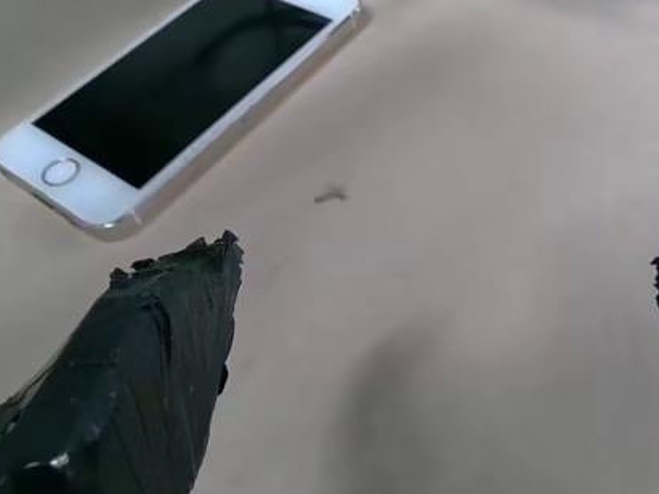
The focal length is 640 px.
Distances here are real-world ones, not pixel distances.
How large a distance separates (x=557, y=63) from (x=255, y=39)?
0.310 ft

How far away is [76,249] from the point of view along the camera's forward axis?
0.552ft

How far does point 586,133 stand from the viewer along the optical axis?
0.548 feet

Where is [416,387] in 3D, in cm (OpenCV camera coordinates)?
(1.8, 2.9, 13.4)

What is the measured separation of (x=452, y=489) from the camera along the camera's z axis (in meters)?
0.120

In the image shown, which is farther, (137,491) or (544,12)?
(544,12)

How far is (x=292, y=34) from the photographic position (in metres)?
0.201

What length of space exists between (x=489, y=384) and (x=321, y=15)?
0.133 m

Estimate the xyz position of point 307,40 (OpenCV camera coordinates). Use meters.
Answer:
(-0.007, -0.065, 0.199)

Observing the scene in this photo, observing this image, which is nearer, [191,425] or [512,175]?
[191,425]

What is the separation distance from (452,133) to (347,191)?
1.38 inches

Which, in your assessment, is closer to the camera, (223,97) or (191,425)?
(191,425)

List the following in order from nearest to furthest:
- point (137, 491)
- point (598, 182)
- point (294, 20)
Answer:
point (137, 491) → point (598, 182) → point (294, 20)

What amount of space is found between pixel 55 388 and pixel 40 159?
135 mm

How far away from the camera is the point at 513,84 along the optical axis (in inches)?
7.18

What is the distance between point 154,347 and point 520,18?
17.3 centimetres

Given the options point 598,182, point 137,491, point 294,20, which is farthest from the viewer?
point 294,20

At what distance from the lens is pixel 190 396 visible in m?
0.082

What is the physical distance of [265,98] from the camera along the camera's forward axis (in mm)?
188

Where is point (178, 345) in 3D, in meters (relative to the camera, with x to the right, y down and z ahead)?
(-0.018, 0.012, 0.078)

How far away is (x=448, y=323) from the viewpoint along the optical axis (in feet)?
0.464

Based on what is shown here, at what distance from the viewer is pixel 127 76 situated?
19.9cm

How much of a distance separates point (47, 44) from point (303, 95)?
9.3 centimetres
